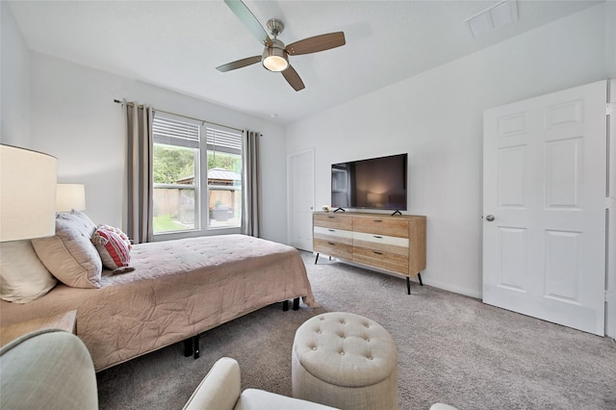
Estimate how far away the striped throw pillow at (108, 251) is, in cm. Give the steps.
Endpoints: (111, 226), (111, 270)
Actual span ~ 32.2 cm
Span in the image = 270 - 226 = 44 px
Focal length ~ 230 px
Depth = focal length * actual span / span in the image = 230 * 32.2 / 44 = 168.3 cm
